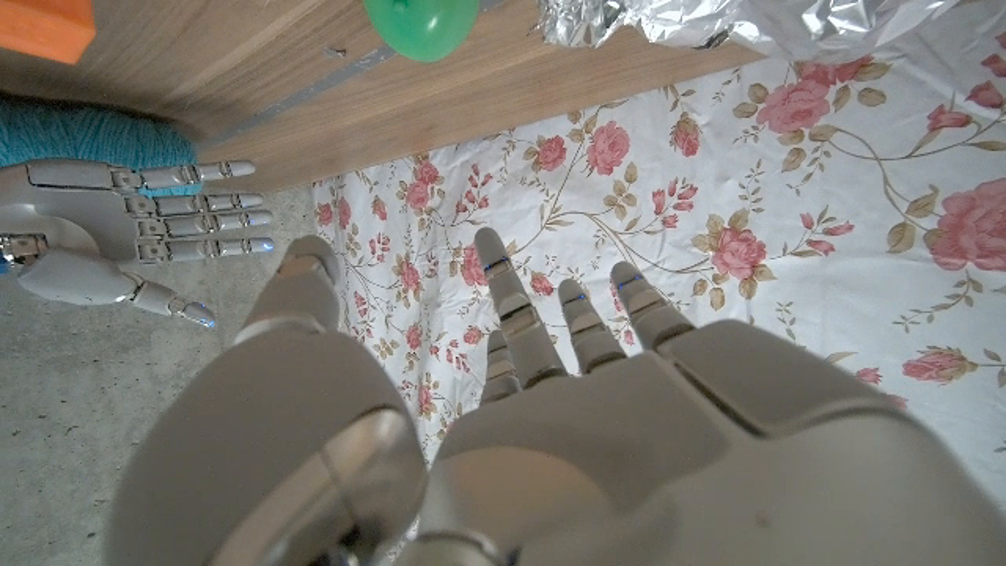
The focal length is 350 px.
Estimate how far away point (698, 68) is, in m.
0.41
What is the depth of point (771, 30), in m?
0.26
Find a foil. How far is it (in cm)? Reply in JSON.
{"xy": [802, 30], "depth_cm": 23.8}
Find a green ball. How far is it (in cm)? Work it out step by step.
Position in the image: (425, 25)
Endpoints: (378, 31), (469, 31)
Apparent size = 469 - 378 = 91 px
Real size ≈ 5.3 cm
Depth = focal length · real size / apparent size = 350 · 5.3 / 91 = 20.4 cm
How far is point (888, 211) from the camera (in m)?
0.36
